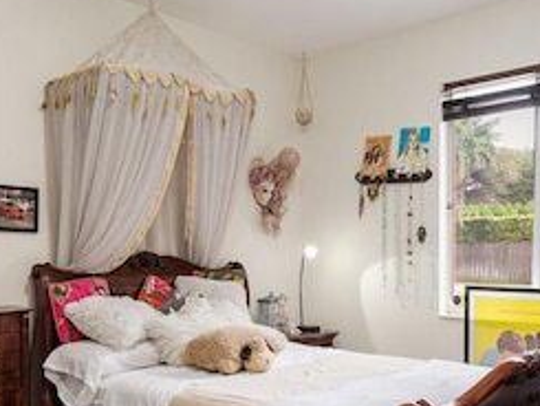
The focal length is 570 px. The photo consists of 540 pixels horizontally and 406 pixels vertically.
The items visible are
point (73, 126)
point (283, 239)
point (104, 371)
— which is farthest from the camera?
point (283, 239)

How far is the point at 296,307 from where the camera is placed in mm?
4695

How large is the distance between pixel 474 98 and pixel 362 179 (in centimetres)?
97

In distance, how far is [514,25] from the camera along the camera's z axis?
12.2ft

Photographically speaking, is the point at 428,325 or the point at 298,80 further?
the point at 298,80

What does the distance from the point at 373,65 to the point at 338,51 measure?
0.37m

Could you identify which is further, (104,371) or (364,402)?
(104,371)

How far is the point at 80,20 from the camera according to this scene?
3.59 m

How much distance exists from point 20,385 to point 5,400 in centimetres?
10

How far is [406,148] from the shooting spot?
4181mm

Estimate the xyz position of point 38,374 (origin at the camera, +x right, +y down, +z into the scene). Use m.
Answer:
(-1.30, 0.97, 3.10)

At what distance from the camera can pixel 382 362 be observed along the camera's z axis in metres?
2.86

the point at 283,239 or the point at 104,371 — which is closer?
the point at 104,371

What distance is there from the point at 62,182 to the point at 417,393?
7.36ft

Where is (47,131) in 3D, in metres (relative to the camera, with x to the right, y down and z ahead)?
(-1.31, -0.40, 3.41)

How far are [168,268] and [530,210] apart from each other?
7.79 ft

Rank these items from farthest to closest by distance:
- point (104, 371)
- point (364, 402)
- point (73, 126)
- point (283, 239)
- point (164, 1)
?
point (283, 239), point (164, 1), point (73, 126), point (104, 371), point (364, 402)

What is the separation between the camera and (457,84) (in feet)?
13.0

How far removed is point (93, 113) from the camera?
312 cm

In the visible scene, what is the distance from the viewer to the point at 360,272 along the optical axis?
14.3 ft

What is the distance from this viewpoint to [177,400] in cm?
230

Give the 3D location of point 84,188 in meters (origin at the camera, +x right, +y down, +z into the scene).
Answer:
(-1.04, -0.06, 3.21)

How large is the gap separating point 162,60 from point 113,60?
0.94 ft
